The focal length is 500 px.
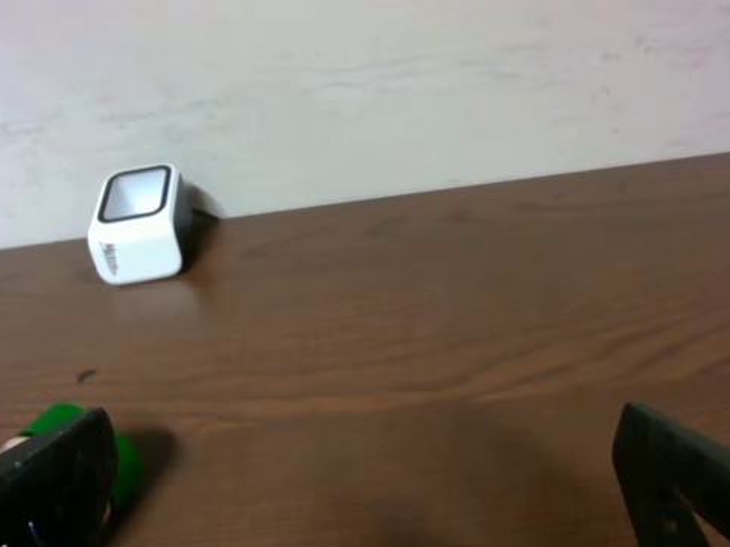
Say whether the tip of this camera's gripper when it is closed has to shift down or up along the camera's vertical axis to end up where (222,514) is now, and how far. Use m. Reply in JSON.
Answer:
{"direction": "down", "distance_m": 0.098}

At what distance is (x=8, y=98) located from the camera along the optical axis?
0.540m

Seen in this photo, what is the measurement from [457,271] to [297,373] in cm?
17.2

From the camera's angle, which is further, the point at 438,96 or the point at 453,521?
the point at 438,96

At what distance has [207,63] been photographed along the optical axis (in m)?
0.523

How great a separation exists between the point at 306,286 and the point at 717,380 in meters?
0.313

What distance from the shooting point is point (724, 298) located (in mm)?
358

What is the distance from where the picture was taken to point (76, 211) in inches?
24.12

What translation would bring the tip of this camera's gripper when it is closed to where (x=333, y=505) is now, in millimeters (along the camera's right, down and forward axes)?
(-15, 90, 168)

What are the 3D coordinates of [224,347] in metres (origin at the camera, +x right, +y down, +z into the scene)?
(-0.113, 0.059, 0.396)

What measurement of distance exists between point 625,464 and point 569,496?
0.592ft

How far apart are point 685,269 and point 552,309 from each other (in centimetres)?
11.7

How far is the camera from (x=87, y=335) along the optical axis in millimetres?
438

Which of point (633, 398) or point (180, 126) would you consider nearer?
point (633, 398)

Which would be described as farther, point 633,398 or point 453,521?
point 633,398

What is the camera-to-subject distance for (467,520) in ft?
0.809

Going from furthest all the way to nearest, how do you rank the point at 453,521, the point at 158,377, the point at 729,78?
the point at 729,78
the point at 158,377
the point at 453,521

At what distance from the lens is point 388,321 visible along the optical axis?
15.44 inches

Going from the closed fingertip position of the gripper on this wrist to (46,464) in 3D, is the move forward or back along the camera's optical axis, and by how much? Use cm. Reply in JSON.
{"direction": "back", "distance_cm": 2.2}

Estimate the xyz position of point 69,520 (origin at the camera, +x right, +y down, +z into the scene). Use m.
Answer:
(-0.049, 0.041, 0.080)

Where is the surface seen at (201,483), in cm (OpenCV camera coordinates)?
(-9.6, 12.3, 28.7)

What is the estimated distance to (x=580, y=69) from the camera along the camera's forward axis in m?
0.526

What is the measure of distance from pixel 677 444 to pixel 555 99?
0.537m

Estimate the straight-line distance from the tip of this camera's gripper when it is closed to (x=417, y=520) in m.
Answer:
0.182

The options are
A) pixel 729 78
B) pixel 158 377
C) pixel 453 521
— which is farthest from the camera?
pixel 729 78

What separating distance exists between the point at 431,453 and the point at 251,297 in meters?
0.236

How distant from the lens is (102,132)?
1.837 feet
